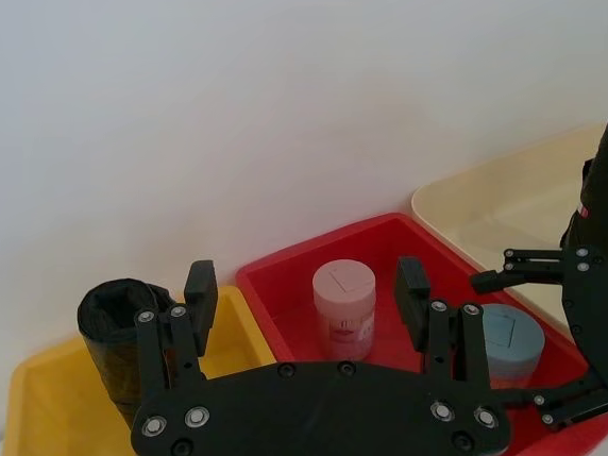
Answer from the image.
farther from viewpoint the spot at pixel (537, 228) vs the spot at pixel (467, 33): spot at pixel (537, 228)
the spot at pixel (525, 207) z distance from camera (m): 0.544
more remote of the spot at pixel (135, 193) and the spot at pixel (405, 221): spot at pixel (405, 221)
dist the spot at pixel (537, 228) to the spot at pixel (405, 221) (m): 0.218
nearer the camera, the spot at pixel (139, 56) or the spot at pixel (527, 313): spot at pixel (139, 56)
